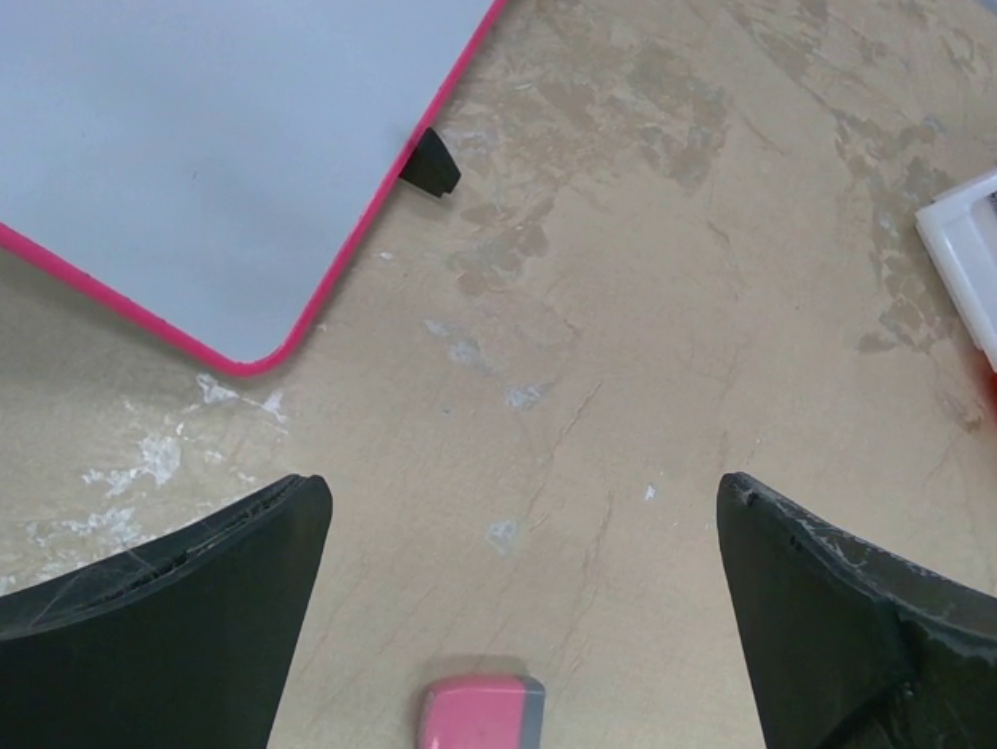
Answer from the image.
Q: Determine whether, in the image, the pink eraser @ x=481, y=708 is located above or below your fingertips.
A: The pink eraser @ x=481, y=708 appears below the fingertips in the image.
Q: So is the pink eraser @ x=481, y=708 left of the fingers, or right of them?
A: Easy: left.
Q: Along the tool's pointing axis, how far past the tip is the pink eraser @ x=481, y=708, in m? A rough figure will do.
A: Close to 0.01 metres.
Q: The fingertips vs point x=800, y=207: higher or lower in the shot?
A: In the shot, the fingertips appear lower than point x=800, y=207.
